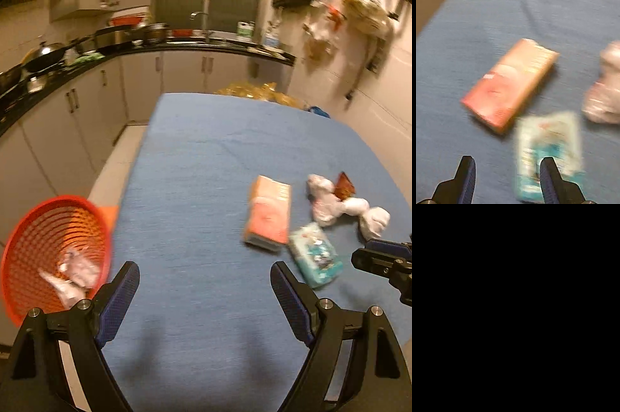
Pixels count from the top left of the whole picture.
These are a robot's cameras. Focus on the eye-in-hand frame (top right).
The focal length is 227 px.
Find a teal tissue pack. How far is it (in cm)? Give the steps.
Position in the image: (549, 144)
Edges: (515, 159), (582, 156)
Span in the image = √((582 − 515)² + (159 − 156)²) = 67 px
True span ≈ 5.7 cm
Distance from the camera = focal length × true span ÷ span in the image = 227 × 5.7 ÷ 67 = 19.3 cm
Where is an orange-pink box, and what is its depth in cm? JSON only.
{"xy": [510, 85], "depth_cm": 22.1}
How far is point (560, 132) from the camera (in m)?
0.19
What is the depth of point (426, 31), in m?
0.35
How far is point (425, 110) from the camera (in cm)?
26.4
